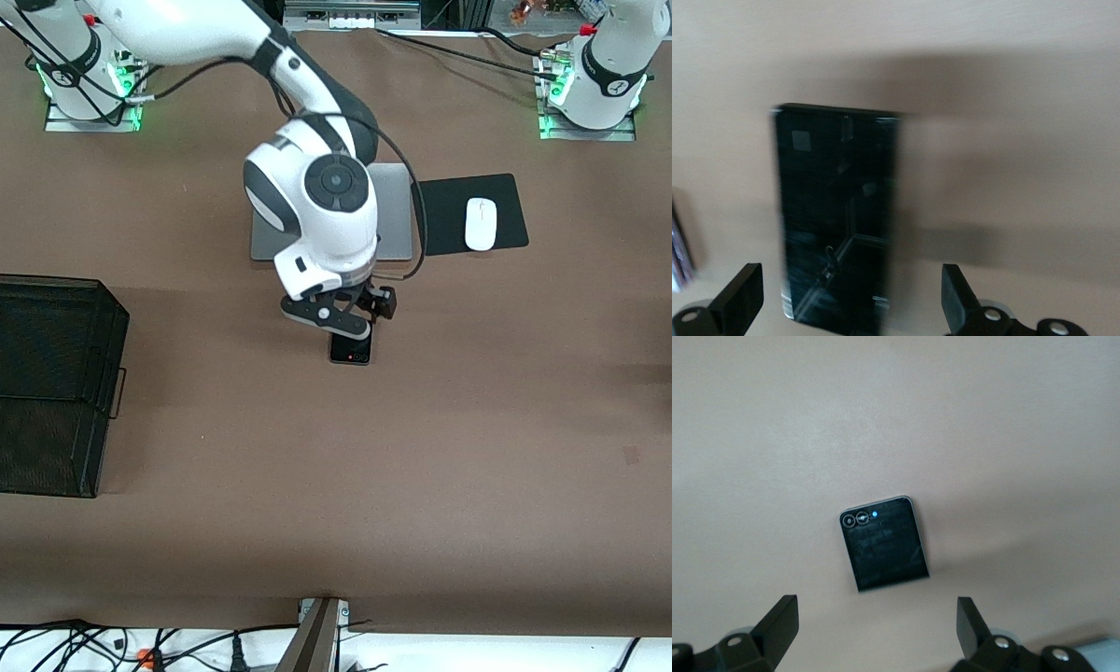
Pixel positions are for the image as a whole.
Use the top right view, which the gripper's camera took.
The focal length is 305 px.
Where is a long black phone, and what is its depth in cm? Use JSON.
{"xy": [836, 219], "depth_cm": 16.6}
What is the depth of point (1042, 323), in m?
0.10
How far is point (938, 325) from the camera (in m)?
0.20
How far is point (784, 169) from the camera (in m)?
0.16
